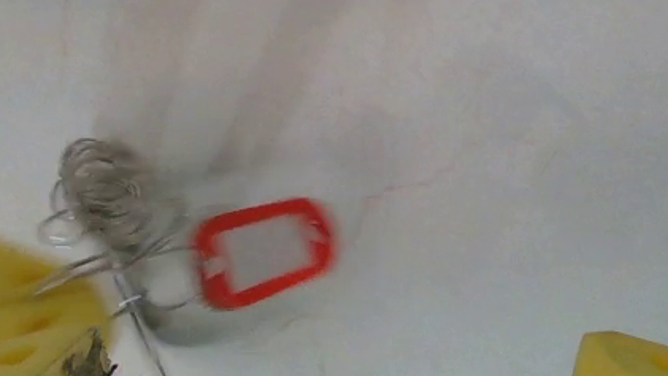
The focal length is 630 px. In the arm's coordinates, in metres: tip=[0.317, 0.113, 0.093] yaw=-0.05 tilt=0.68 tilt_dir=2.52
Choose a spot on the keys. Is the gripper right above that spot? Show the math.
Keys: at (268, 251)
Spot straight below the gripper: (522, 232)
Gap right in the image ≈ -0.087 m
Gap up in the image ≈ -0.020 m
Image right, in the arm's axes = (cos(yaw), sin(yaw)) = (cos(-0.05), sin(-0.05)) = (0.999, -0.050)
Image up, in the arm's axes = (-sin(yaw), cos(yaw)) = (0.050, 0.999)
Move = gap right · image right + gap up · image up = -0.087 · (0.999, -0.050) + (-0.020) · (0.050, 0.999) = (-0.088, -0.016) m
Target = tip + move = (0.317, 0.113) + (-0.088, -0.016) = (0.229, 0.097) m
Length of the move = √((-0.088)² + (-0.016)²) = 0.089 m
Lined up (within 0.02 m)? 0.089 ≥ 0.02, so no
